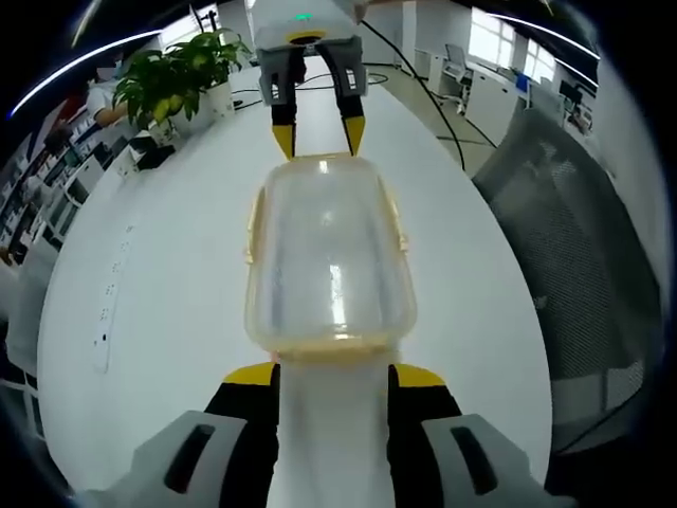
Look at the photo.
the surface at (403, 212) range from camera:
10.2 inches
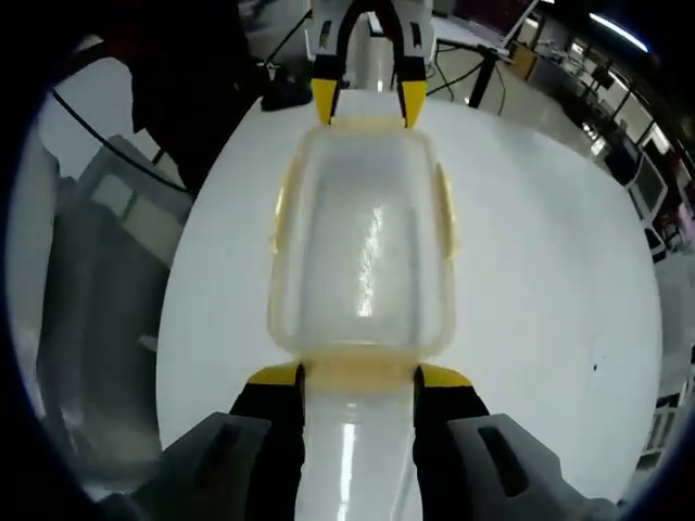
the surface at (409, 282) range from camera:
8.1 inches
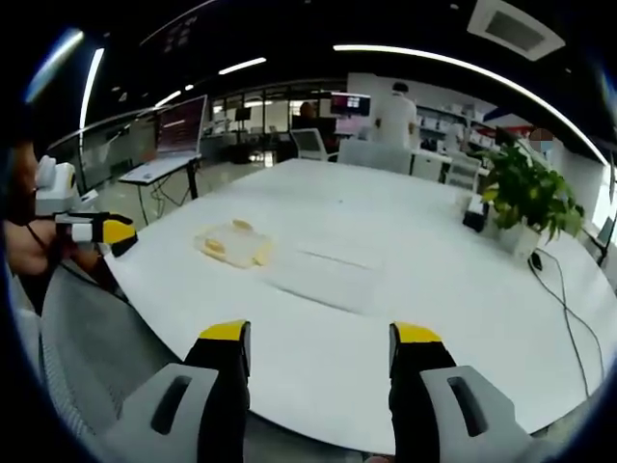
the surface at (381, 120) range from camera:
87.3 inches
